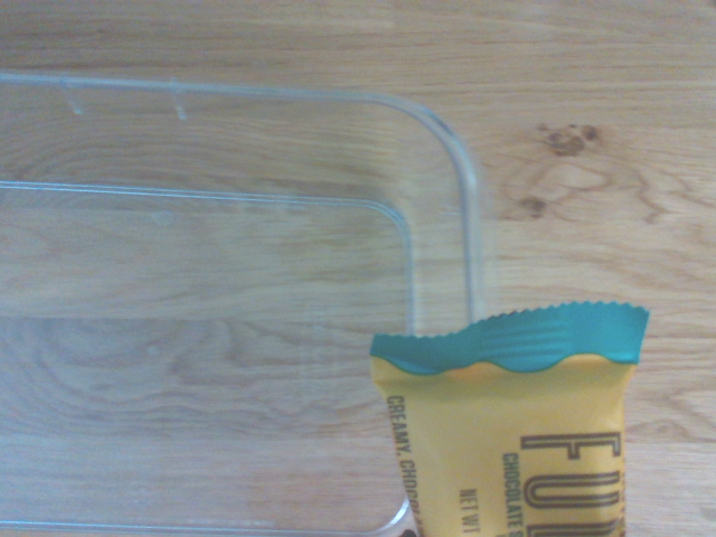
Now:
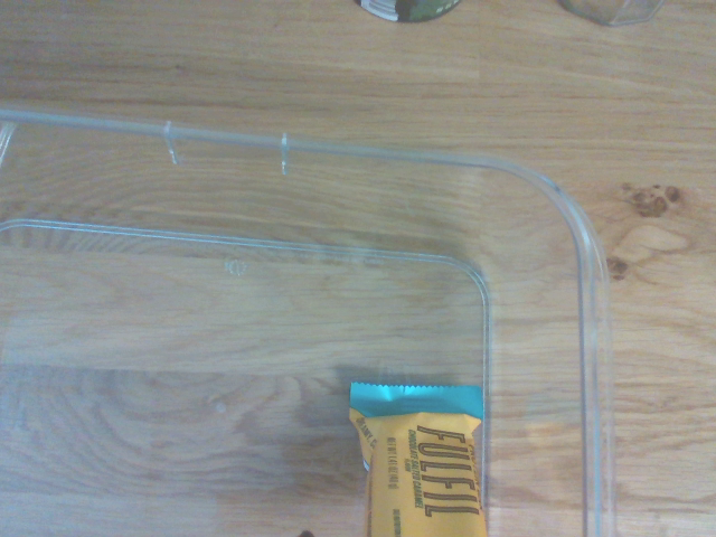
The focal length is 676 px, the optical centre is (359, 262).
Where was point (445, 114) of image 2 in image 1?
[365, 64]
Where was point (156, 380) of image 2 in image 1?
[91, 328]
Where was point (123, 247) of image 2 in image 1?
[56, 205]
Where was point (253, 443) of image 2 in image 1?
[186, 382]
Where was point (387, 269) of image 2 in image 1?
[311, 215]
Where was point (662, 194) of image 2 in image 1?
[579, 133]
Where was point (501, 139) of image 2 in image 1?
[419, 86]
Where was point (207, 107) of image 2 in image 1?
[132, 68]
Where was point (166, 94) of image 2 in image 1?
[92, 57]
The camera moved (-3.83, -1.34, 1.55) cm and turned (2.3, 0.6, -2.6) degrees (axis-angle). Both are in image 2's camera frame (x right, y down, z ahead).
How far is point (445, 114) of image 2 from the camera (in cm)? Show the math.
In image 1: (365, 64)
Lens distortion: small
Corrected for the turn = (365, 64) rotated by (-2.3, -0.6, 2.6) degrees = (366, 93)
Parallax in x = 366 − 445 = -79 px
Pixels from centre = 366 − 359 = 7 px
Depth = (focal length × move right − pixels from centre × move ahead) / parallax = (676 × (-3.83) − 7 × 1.55) / (-79) = (-2589.08 − 10.85) / (-79) = -2599.93 / (-79) = 32.9 cm
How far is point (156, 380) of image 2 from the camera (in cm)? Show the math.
In image 1: (91, 328)
Lens distortion: small
Corrected for the turn = (91, 328) rotated by (-2.3, -0.6, 2.6) degrees = (78, 343)
Parallax in x = 78 − 156 = -78 px
Pixels from centre = 78 − 359 = -281 px
Depth = (focal length × move right − pixels from centre × move ahead) / parallax = (676 × (-3.83) − (-281) × 1.55) / (-78) = (-2589.08 − (-435.55)) / (-78) = -2153.53 / (-78) = 27.6 cm
